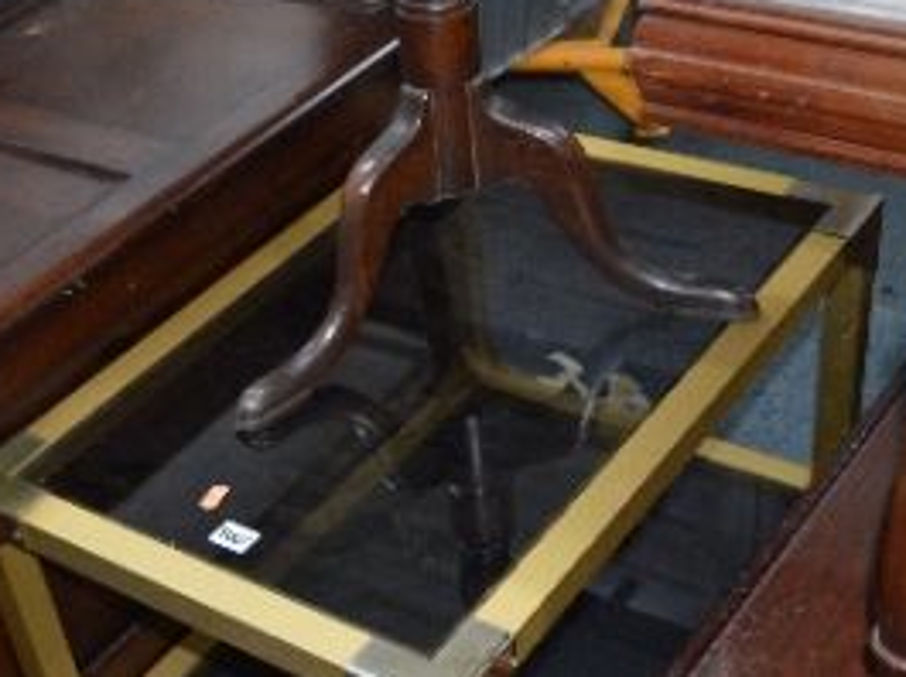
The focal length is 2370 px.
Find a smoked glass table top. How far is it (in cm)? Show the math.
Position in the image: (422, 401)
Edges: (121, 524), (818, 210)
Size in pixels = √((818 - 121)² + (524 - 210)²) = 764 px
Physical size ≈ 59.8 cm
Distance = focal length × physical size / size in pixels = 2370 × 59.8 / 764 = 185.5 cm
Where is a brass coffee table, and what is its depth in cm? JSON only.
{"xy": [418, 541], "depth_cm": 175.1}
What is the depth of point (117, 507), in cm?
176.4
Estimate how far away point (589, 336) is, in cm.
191.4
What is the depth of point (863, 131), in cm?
133.6
